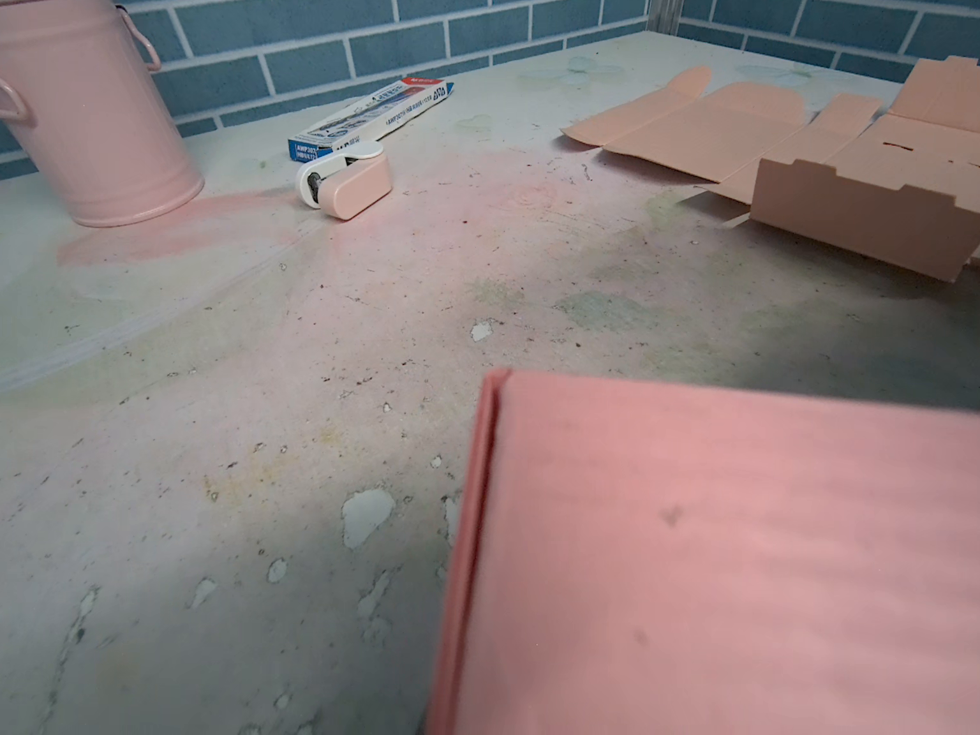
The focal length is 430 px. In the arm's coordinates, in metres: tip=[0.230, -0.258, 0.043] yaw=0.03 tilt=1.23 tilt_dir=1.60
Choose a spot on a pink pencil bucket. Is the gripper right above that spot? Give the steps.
Pink pencil bucket: pixel (45, 50)
Where the gripper would land: (488, 682)
Error right in the image: about -0.250 m
Error up in the image: about 0.277 m
Image right, in the arm's axes = (cos(yaw), sin(yaw)) = (cos(0.03), sin(0.03)) = (1.000, 0.030)
Image up, in the arm's axes = (-sin(yaw), cos(yaw)) = (-0.030, 1.000)
Move = error right * image right + error up * image up = -0.250 * (1.000, 0.030) + 0.277 * (-0.030, 1.000) = (-0.258, 0.270) m
Goal = tip + move = (0.230, -0.258) + (-0.258, 0.270) = (-0.028, 0.012) m
Distance to move = sqrt((-0.258)^2 + 0.270^2) = 0.373 m
Lined up (within 0.02 m)? 0.373 >= 0.02, so no
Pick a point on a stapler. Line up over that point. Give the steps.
Stapler: pixel (343, 180)
Where the gripper would land: (488, 682)
Error right in the image: about -0.094 m
Error up in the image: about 0.264 m
Image right, in the arm's axes = (cos(yaw), sin(yaw)) = (cos(0.03), sin(0.03)) = (1.000, 0.030)
Image up, in the arm's axes = (-sin(yaw), cos(yaw)) = (-0.030, 1.000)
Move = error right * image right + error up * image up = -0.094 * (1.000, 0.030) + 0.264 * (-0.030, 1.000) = (-0.102, 0.261) m
Goal = tip + move = (0.230, -0.258) + (-0.102, 0.261) = (0.128, 0.003) m
Distance to move = sqrt((-0.102)^2 + 0.261^2) = 0.280 m
Lined up before the move (within 0.02 m)? 0.280 >= 0.02, so no
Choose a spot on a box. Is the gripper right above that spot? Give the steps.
Box: pixel (381, 111)
Where the gripper would land: (488, 682)
Error right in the image: about -0.096 m
Error up in the image: about 0.426 m
Image right, in the arm's axes = (cos(yaw), sin(yaw)) = (cos(0.03), sin(0.03)) = (1.000, 0.030)
Image up, in the arm's axes = (-sin(yaw), cos(yaw)) = (-0.030, 1.000)
Move = error right * image right + error up * image up = -0.096 * (1.000, 0.030) + 0.426 * (-0.030, 1.000) = (-0.109, 0.423) m
Goal = tip + move = (0.230, -0.258) + (-0.109, 0.423) = (0.121, 0.165) m
Distance to move = sqrt((-0.109)^2 + 0.423^2) = 0.437 m
Lined up (within 0.02 m)? 0.437 >= 0.02, so no
